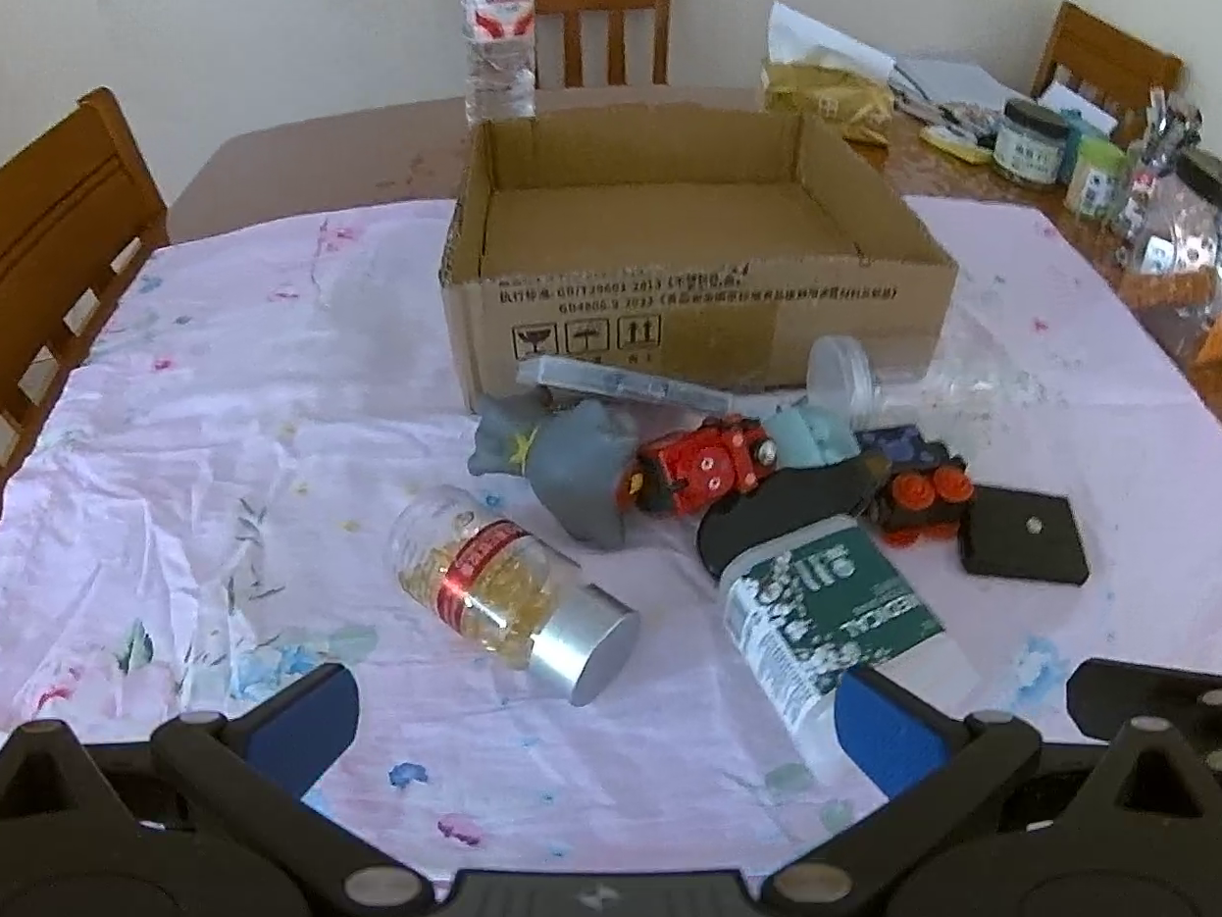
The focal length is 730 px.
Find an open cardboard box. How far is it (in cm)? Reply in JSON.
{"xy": [685, 311], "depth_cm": 33.0}
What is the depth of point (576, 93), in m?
0.718
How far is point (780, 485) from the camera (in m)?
0.292
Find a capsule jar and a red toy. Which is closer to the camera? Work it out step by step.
Capsule jar: at (508, 590), depth ≈ 24.7 cm
Red toy: at (699, 468), depth ≈ 28.1 cm
Compare the depths: 24.7 < 28.1
Answer: capsule jar
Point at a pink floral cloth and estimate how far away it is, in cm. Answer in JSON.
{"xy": [194, 448], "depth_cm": 34.8}
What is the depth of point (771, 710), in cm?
25.8
